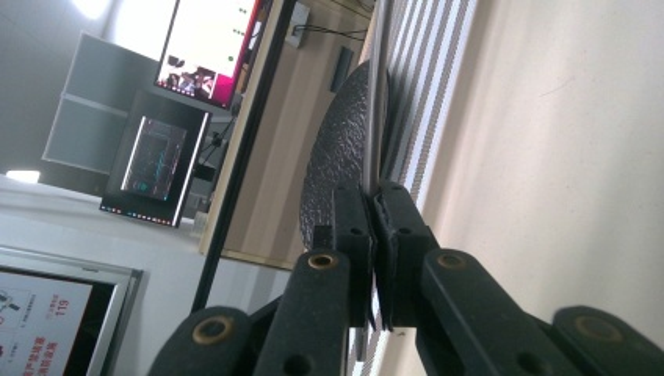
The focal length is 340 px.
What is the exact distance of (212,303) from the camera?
1350 millimetres

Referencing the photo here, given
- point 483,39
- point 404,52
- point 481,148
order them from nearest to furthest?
point 481,148 → point 483,39 → point 404,52

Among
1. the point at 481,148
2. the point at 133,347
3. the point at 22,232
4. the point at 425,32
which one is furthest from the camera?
the point at 133,347

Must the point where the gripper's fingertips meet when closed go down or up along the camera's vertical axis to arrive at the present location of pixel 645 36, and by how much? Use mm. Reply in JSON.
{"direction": "up", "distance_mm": 63}

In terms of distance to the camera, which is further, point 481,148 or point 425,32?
point 425,32

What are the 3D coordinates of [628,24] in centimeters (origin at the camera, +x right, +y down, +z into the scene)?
(11.6, -6.4, 13.2)

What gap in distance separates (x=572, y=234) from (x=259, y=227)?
1.369m

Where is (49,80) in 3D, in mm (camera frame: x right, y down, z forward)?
(-1915, -722, 2276)

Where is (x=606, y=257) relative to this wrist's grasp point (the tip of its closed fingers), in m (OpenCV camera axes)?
(0.085, 0.017, 0.003)

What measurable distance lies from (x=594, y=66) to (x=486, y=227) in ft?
0.272

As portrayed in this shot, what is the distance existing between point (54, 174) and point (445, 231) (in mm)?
2331

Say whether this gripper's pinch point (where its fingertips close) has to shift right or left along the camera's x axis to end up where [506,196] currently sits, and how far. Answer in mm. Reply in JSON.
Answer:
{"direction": "right", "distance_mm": 74}

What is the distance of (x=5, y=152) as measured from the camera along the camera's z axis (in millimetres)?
2188

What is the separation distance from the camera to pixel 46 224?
3.809 ft

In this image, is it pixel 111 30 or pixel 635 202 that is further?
pixel 111 30

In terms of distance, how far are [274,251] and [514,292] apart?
4.495ft

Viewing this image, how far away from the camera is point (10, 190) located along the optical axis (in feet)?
5.012

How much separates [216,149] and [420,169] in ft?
6.012

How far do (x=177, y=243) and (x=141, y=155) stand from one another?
527 mm

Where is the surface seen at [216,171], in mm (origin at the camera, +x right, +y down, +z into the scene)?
(-568, -79, 1663)

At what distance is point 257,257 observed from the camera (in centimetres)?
142.8

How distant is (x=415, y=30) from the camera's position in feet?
1.048

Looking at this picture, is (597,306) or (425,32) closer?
(597,306)

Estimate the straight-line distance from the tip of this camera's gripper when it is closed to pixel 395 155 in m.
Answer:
0.181

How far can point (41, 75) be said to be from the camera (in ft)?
7.419

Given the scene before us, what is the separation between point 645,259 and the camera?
107 millimetres

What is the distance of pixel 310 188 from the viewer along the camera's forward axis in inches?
16.90
